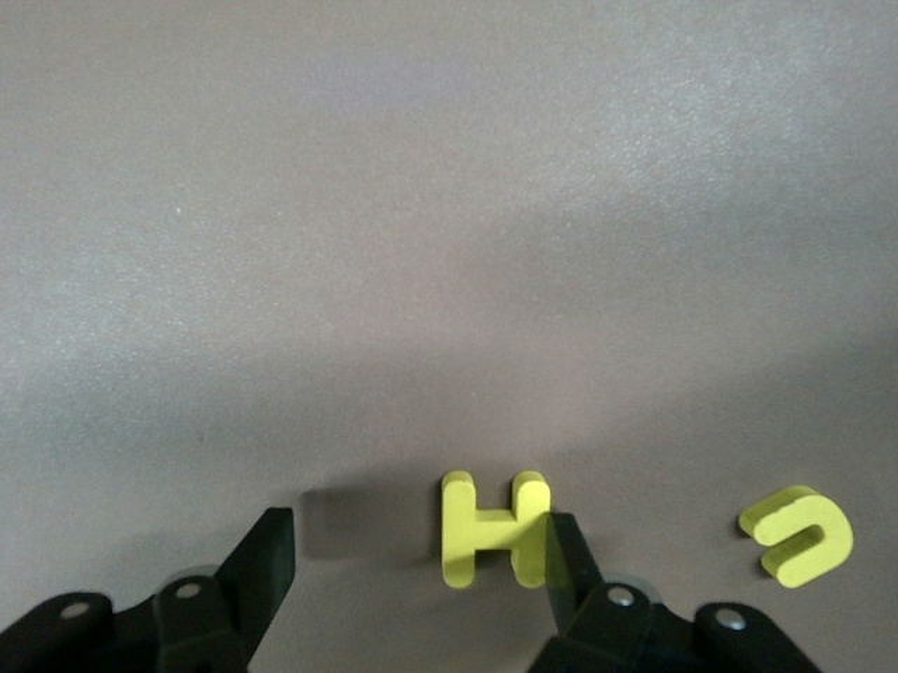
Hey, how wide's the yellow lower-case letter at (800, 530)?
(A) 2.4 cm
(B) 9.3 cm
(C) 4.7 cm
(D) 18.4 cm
A
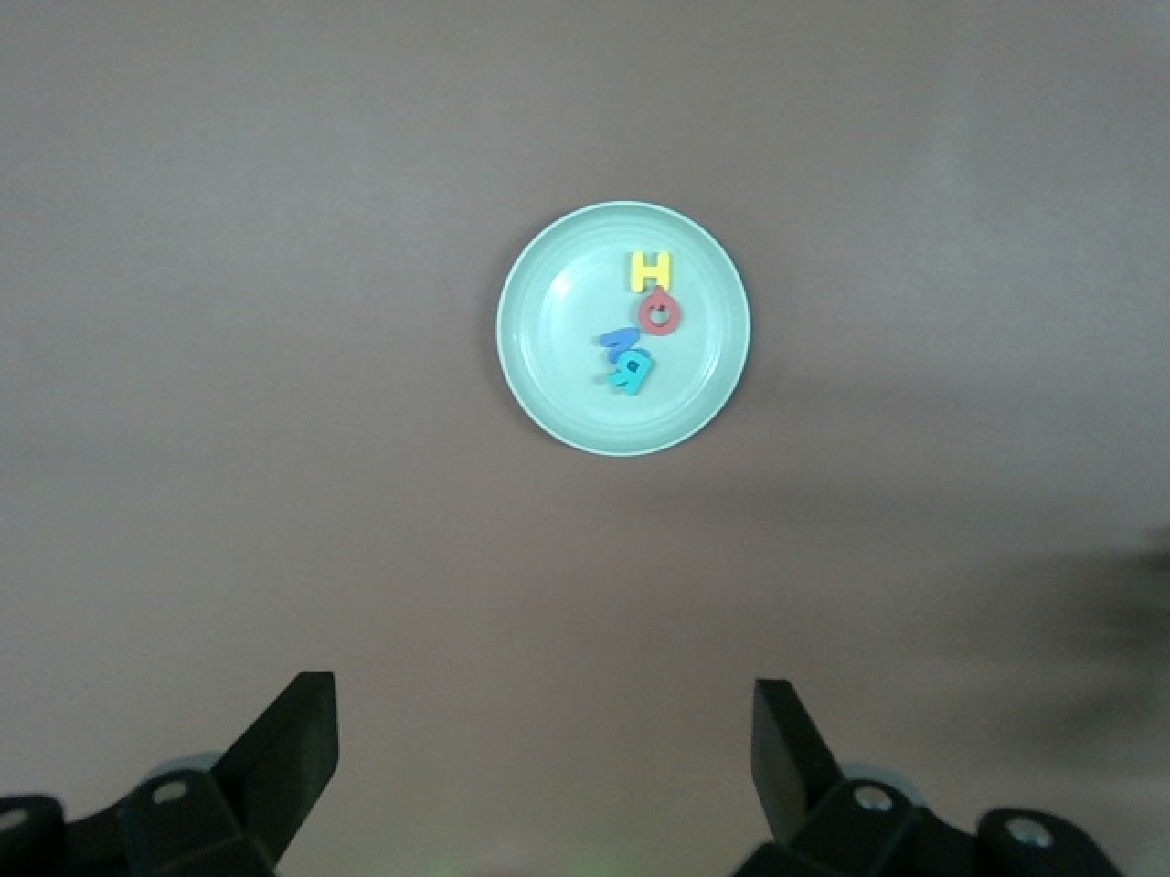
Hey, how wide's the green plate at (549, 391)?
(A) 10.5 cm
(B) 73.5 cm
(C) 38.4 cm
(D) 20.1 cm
D
